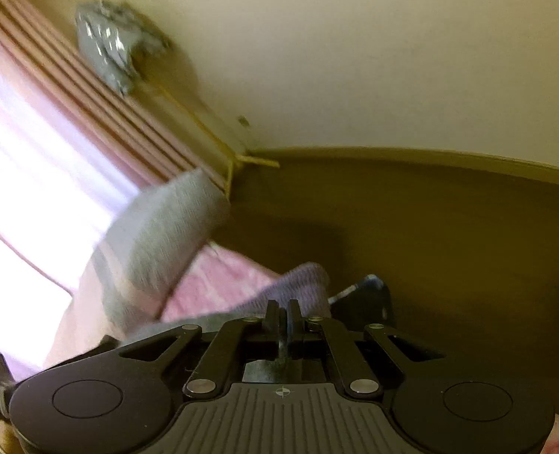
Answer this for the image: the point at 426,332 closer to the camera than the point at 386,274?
yes

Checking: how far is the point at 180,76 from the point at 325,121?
roughly 96 cm

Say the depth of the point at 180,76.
roughly 146 cm

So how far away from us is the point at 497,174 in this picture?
roughly 77 cm

